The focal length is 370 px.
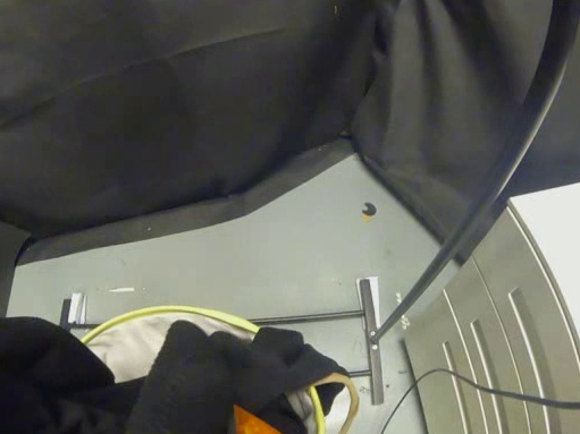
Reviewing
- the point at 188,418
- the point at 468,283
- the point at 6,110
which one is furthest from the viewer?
the point at 6,110

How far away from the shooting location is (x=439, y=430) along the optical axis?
18.83 inches

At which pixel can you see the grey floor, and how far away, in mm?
(271, 262), 842 mm

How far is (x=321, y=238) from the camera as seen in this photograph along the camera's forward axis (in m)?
0.873

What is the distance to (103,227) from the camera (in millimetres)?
934

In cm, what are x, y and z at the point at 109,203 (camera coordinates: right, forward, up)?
(-48.0, 89.0, 5.1)

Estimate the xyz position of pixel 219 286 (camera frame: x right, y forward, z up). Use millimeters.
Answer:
(-160, 810, -181)

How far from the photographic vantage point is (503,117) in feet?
2.261

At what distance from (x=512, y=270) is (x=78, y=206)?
38.31 inches

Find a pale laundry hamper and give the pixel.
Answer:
[133,345]

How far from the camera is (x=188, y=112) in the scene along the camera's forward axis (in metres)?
0.774

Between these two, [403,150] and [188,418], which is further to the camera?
[403,150]

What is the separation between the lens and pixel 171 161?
0.853 meters

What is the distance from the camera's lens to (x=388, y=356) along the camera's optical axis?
689 millimetres

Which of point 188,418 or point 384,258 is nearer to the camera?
point 188,418

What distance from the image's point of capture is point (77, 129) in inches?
27.93

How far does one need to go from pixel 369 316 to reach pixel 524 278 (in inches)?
18.95

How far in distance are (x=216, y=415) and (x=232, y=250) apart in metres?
0.763

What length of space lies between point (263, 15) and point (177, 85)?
0.259 meters
